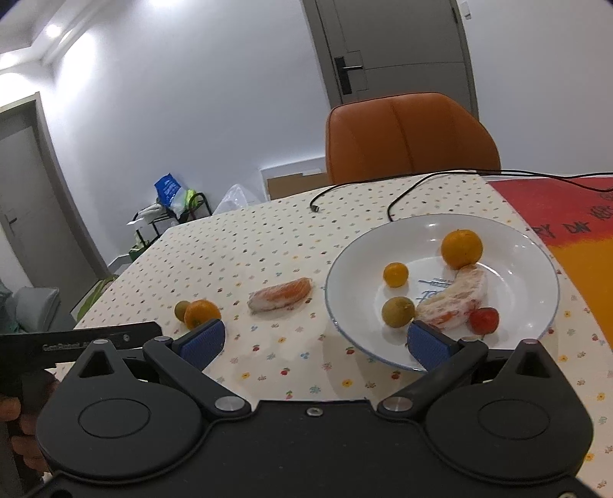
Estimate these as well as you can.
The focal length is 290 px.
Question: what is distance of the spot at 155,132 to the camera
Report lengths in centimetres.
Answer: 171.5 cm.

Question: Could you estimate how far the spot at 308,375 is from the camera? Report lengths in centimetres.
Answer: 21.7 cm.

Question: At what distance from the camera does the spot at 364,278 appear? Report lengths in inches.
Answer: 11.0 in.

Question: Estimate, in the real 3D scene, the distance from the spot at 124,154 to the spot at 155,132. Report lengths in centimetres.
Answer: 39.6 cm.

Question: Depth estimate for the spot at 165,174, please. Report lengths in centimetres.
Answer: 189.1 cm.

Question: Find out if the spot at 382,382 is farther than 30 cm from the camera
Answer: No.

